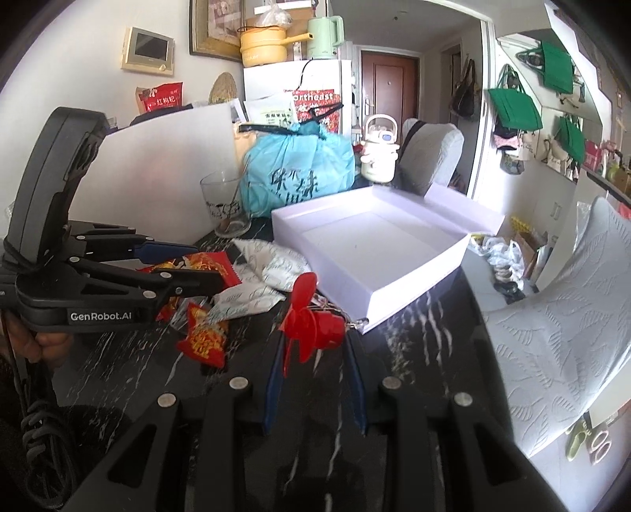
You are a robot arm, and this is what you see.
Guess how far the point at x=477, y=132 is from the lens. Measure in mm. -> About 1363 mm from the camera.
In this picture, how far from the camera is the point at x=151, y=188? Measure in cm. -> It's about 30.7 cm away.
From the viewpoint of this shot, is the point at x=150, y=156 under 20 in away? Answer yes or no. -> yes
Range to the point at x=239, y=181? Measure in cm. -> 36.5 cm or so.
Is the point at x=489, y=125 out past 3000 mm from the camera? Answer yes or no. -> no
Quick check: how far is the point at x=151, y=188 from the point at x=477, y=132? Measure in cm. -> It's about 214.3 cm.
